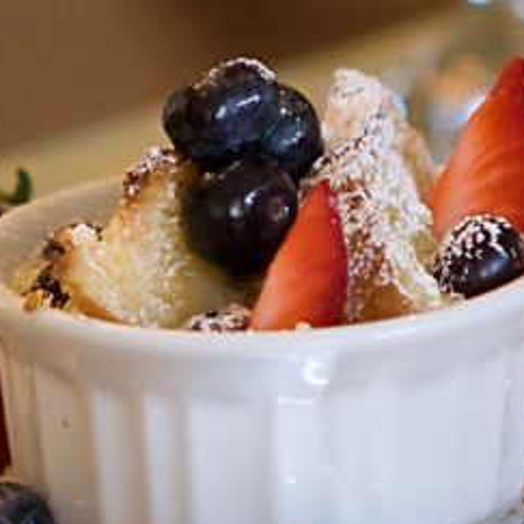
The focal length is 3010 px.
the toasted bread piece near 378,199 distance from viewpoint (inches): 17
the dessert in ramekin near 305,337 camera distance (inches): 16
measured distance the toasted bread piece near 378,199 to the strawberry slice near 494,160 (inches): 1
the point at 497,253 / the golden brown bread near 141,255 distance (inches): 2
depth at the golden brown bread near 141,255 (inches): 17
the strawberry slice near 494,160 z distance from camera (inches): 18
